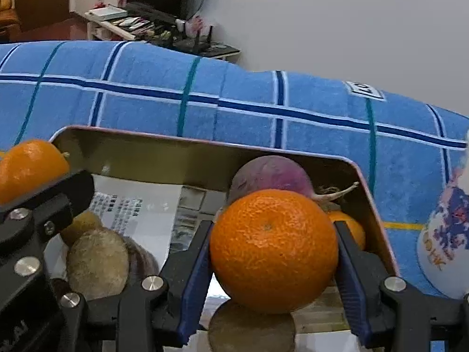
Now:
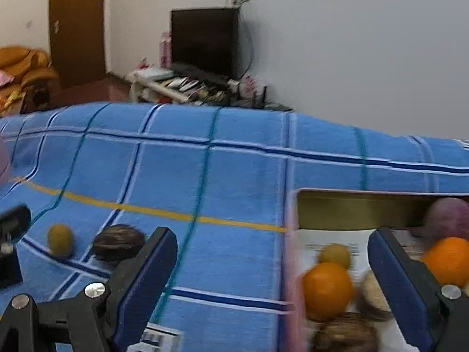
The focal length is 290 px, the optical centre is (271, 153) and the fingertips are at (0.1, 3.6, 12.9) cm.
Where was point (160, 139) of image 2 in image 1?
[7, 77]
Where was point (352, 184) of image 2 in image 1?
[164, 126]
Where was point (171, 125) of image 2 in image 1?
[19, 63]
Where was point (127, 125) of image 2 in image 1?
out of view
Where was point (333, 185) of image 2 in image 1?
[142, 124]
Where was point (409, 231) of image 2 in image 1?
[225, 194]
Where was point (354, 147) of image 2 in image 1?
[182, 79]
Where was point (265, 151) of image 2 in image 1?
[83, 85]
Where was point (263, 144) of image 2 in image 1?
[84, 77]
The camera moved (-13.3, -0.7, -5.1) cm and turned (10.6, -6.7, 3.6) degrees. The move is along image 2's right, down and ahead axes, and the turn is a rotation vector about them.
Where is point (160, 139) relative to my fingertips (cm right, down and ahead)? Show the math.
Same point in image 1: (7, 77)
Lens distortion: too large to triangulate
Estimated depth ≈ 28.6 cm
Right of the camera ≈ -11.5 cm
Down from the camera ≈ -1.5 cm
From the fingertips = (right, down, depth) - fingertips = (-11.5, -1.5, 28.6) - (0.1, 3.6, 12.9) = (-11.6, -5.1, 15.7) cm
Between the fingers? no
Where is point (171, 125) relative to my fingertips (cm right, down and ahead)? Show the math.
Same point in image 1: (19, 63)
Lens distortion: too large to triangulate
Estimated depth ≈ 29.6 cm
Right of the camera ≈ -10.7 cm
Down from the camera ≈ -3.0 cm
From the fingertips = (right, down, depth) - fingertips = (-10.7, -3.0, 29.6) - (0.1, 3.6, 12.9) = (-10.8, -6.6, 16.7) cm
Between the fingers? no
